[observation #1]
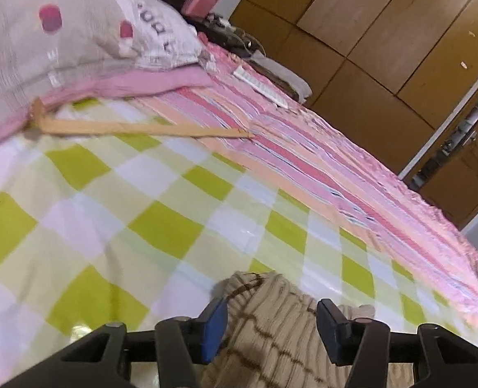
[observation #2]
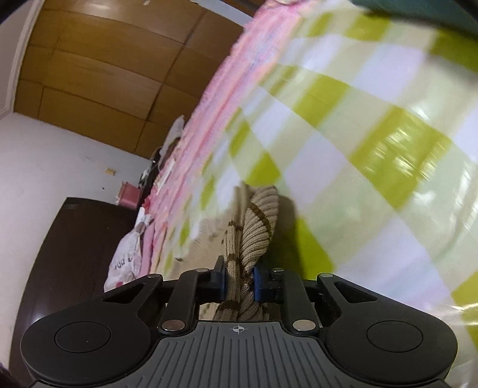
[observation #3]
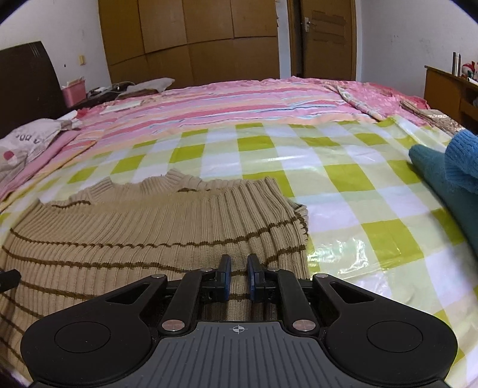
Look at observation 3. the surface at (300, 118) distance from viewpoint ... 18.6 inches
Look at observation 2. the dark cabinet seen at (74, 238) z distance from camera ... 42.6 inches
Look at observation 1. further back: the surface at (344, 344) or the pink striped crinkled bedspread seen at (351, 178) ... The pink striped crinkled bedspread seen at (351, 178)
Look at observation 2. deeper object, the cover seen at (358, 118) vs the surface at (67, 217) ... The surface at (67, 217)
